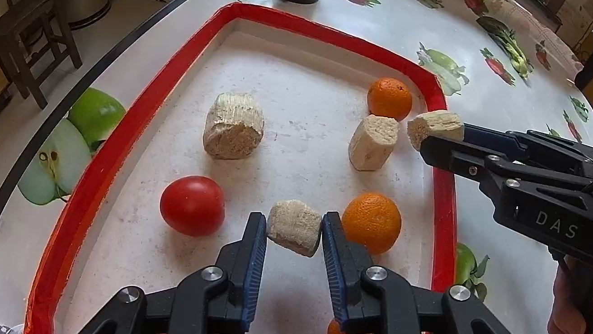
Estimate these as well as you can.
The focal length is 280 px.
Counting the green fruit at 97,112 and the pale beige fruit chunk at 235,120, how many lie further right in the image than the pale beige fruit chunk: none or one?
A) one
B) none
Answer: B
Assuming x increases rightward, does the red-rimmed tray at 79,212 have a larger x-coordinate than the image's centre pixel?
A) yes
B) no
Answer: B
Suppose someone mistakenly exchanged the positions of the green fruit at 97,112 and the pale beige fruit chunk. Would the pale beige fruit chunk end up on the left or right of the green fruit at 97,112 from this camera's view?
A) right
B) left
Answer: B
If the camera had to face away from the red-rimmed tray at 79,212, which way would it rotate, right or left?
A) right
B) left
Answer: A
